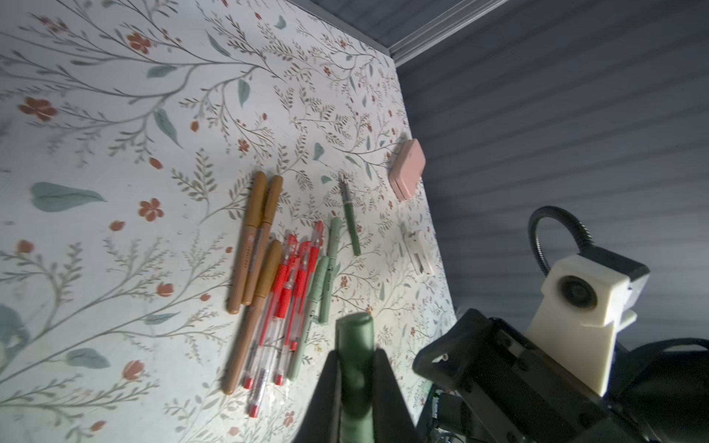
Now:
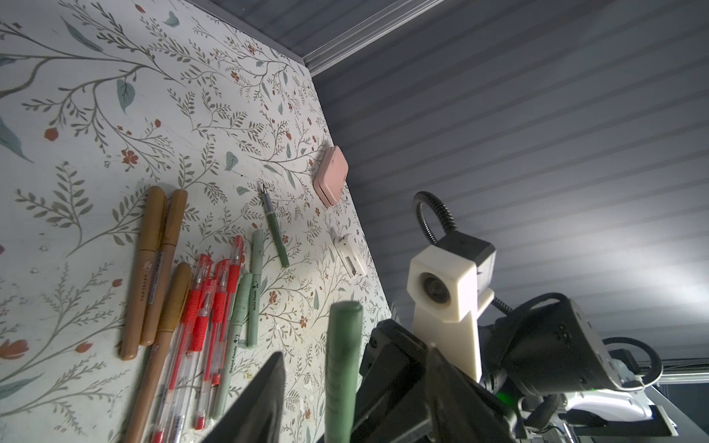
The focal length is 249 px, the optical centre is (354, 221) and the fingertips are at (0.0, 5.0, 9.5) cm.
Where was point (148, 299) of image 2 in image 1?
[249, 266]
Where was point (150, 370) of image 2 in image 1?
[247, 326]
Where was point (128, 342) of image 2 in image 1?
[234, 299]
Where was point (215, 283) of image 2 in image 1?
[298, 261]
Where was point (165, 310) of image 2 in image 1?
[261, 278]
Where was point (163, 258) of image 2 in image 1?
[262, 234]
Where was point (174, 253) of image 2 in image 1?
[269, 231]
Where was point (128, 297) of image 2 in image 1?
[235, 263]
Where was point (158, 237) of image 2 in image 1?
[259, 216]
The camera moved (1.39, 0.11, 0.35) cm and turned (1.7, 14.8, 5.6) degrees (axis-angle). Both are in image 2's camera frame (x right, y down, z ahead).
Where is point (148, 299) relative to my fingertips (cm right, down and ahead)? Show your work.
Same point in image 1: (249, 266)
Lens distortion: small
With the camera's turn undone = (249, 266) rotated by (-1.7, -14.8, -5.6) degrees = (167, 297)
Parallax in x = 167 - 148 = 19 px
Pixels from centre = 167 - 354 = -187 px
Depth = (focal length * move right - pixels from centre * move ahead) / parallax = (249 * 1.39 - (-187) * 0.35) / 19 = (346.11 - (-65.45)) / 19 = 411.56 / 19 = 21.7 cm
Right of the camera ~ -18.0 cm
Down from the camera ~ 6.4 cm
From the fingertips = (right, down, depth) - fingertips = (-18.0, 6.4, 21.7) - (0.0, 5.0, 9.5) = (-18.0, 1.4, 12.2) cm
Between the fingers? no
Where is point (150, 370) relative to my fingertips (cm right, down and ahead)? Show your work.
Same point in image 1: (247, 326)
Lens distortion: small
With the camera's turn undone = (247, 326) rotated by (-1.7, -14.8, -5.6) degrees = (171, 368)
Parallax in x = 171 - 150 = 21 px
Pixels from centre = 171 - 354 = -183 px
Depth = (focal length * move right - pixels from centre * move ahead) / parallax = (249 * 1.39 - (-183) * 0.35) / 21 = (346.11 - (-64.05)) / 21 = 410.16 / 21 = 19.5 cm
Right of the camera ~ -16.0 cm
Down from the camera ~ 11.0 cm
From the fingertips = (right, down, depth) - fingertips = (-16.0, 11.0, 19.5) - (0.0, 5.0, 9.5) = (-16.0, 6.0, 10.0) cm
Between the fingers? no
